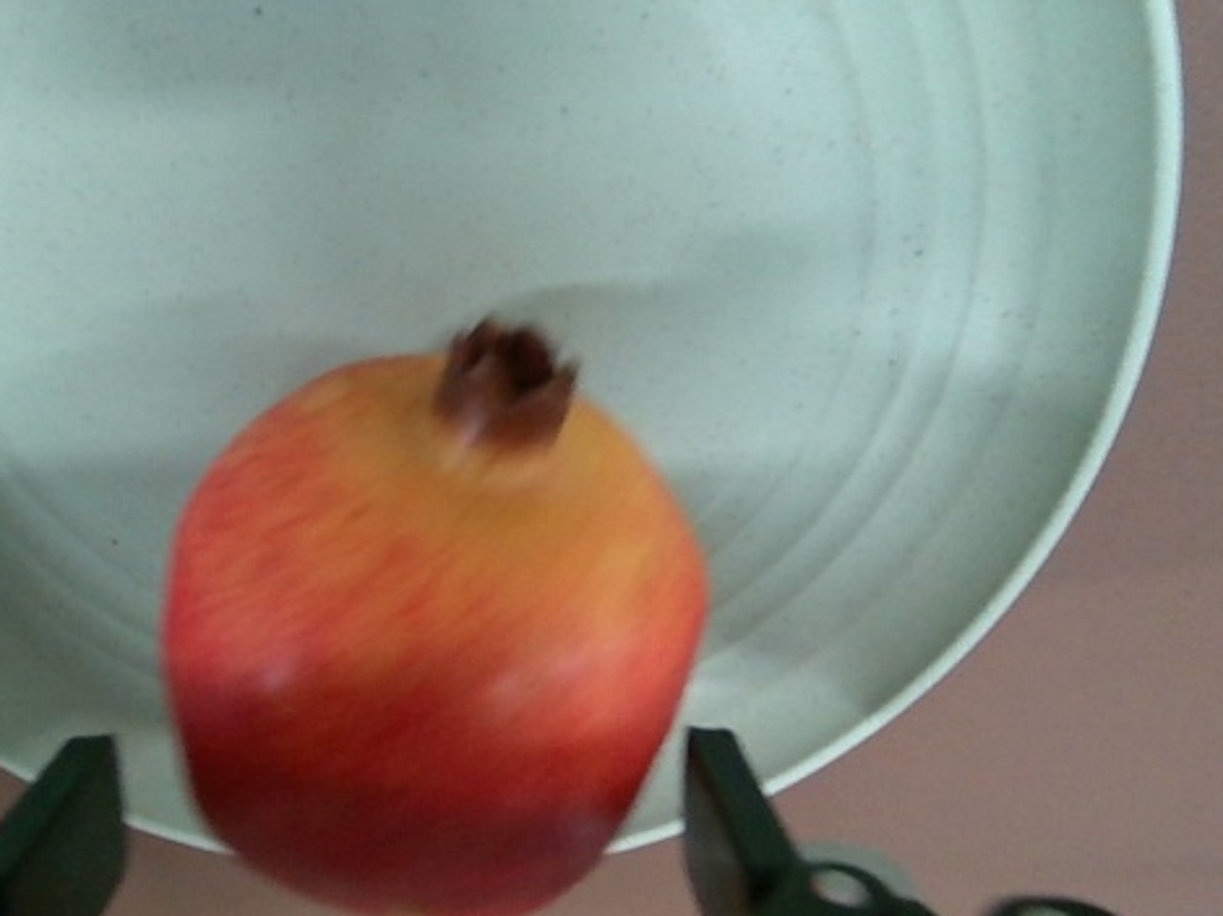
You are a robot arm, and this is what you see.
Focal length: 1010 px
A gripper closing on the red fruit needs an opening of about 7.9 cm.
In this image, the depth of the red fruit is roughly 12.2 cm.
